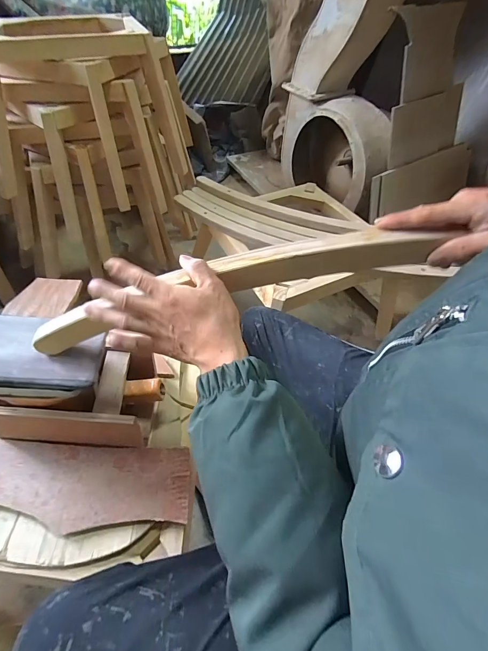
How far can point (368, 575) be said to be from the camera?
5.85 inches

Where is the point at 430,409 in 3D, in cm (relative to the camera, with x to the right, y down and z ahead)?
(7.7, 3.2, 16.0)

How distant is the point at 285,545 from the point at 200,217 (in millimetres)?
898

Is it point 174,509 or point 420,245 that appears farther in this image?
point 174,509

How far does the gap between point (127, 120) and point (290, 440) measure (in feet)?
3.226

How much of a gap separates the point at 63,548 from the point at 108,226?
1.408 metres

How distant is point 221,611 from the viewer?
38.5cm

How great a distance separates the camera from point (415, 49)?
1046 mm

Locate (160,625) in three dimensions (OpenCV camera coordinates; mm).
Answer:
(-89, 285, 367)

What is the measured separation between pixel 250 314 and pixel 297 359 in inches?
5.65

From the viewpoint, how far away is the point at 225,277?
0.366 metres

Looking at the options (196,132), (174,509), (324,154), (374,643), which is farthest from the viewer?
(196,132)

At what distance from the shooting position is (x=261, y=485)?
0.860 feet

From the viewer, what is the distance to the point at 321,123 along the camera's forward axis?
127.5cm

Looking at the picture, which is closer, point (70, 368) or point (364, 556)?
point (364, 556)

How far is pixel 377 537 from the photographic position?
14.9 cm

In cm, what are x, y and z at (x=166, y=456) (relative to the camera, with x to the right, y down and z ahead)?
(-13.6, 20.4, 57.0)

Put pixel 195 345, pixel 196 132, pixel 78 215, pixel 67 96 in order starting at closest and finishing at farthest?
1. pixel 195 345
2. pixel 67 96
3. pixel 78 215
4. pixel 196 132

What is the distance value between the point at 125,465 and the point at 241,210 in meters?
0.770

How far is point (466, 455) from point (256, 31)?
2.875 m

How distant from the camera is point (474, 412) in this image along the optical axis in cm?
14.3

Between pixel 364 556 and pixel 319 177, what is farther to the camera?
pixel 319 177

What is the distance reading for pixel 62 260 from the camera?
47.98 inches
